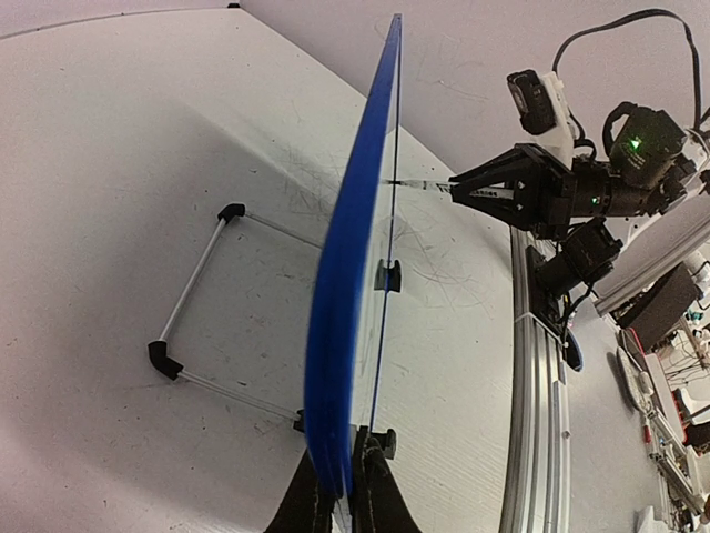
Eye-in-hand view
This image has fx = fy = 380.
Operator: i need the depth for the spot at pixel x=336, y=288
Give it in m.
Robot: 0.049
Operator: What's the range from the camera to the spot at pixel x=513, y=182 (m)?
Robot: 0.313
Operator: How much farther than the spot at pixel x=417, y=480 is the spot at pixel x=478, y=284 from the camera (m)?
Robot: 0.227
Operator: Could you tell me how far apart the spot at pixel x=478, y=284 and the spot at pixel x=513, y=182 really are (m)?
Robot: 0.195
